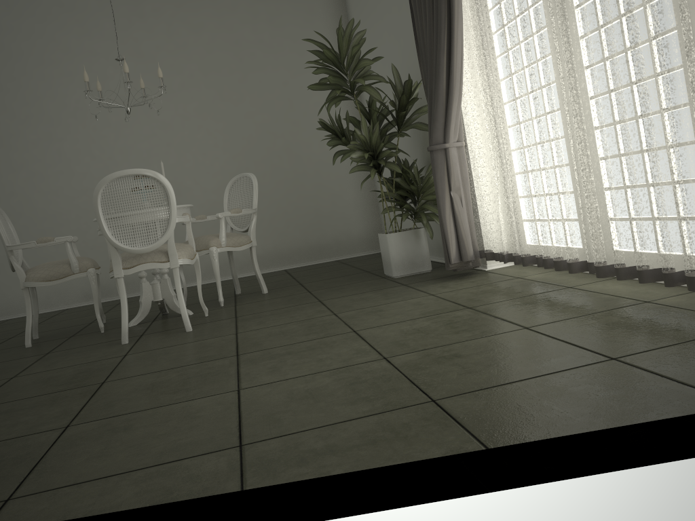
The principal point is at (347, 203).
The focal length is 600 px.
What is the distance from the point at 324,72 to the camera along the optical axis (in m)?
4.61

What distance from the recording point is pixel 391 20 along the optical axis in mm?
5669

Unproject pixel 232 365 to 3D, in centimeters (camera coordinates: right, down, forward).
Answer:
(-52, 73, 270)

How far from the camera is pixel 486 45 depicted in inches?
145

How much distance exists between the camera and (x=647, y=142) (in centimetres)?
239

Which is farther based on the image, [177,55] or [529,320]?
[177,55]

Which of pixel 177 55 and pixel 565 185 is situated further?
pixel 177 55

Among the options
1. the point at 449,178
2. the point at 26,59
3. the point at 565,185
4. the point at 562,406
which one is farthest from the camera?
the point at 26,59

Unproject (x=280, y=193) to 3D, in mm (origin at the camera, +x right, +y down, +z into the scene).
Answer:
(-793, -129, 7111)

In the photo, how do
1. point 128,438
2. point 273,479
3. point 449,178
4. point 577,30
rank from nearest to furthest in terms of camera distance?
point 273,479
point 128,438
point 577,30
point 449,178

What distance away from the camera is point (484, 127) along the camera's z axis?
3948mm

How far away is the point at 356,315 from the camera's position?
341 cm

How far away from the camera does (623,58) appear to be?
8.34 feet

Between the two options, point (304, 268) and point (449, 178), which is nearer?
point (449, 178)

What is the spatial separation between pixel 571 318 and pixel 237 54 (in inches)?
218

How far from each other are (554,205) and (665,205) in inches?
32.3

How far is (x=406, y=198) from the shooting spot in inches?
203

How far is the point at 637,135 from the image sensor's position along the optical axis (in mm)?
2535

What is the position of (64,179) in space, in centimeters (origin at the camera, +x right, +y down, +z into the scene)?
(-315, -27, 667)

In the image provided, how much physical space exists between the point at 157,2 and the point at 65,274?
3876 mm

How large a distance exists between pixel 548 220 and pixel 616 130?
2.57 ft

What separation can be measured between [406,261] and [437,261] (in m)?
0.71

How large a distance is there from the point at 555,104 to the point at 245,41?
4.85 meters
